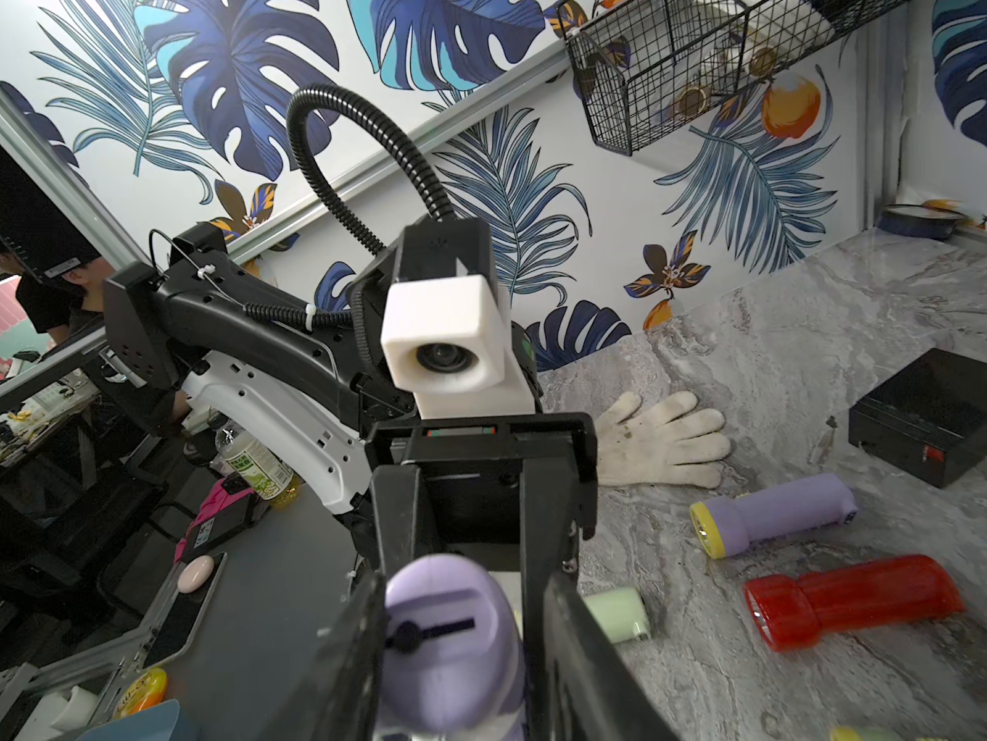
### Am I to the right of the white glove at pixel [654, 449], meaning I should slide left? Reply YES or NO.
NO

### right shift needed to reach the red flashlight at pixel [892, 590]? Reply YES or NO.
YES

### What forward distance along the tool axis separates the fingertips from the red flashlight? No need to be exact.
~13 cm

